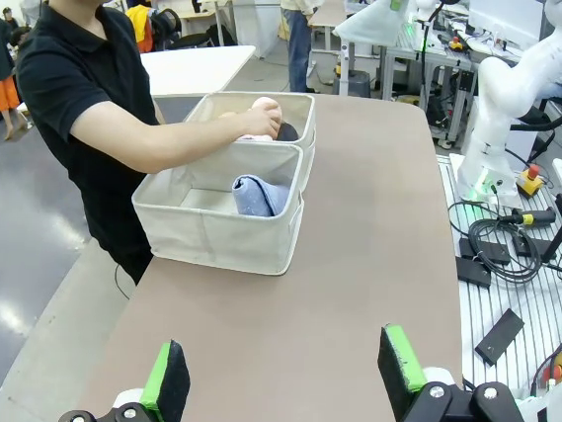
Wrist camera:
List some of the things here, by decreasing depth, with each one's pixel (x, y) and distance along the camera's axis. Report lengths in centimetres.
black backpack: [212, 31], 365.2 cm
white table: [186, 17], 349.3 cm
white table: [405, 48], 197.2 cm
white table: [482, 44], 178.5 cm
white table: [191, 72], 142.0 cm
white fabric storage bin: [298, 110], 85.2 cm
white table: [538, 302], 66.7 cm
white fabric storage bin: [188, 213], 58.2 cm
blue rolled cloth: [253, 196], 55.5 cm

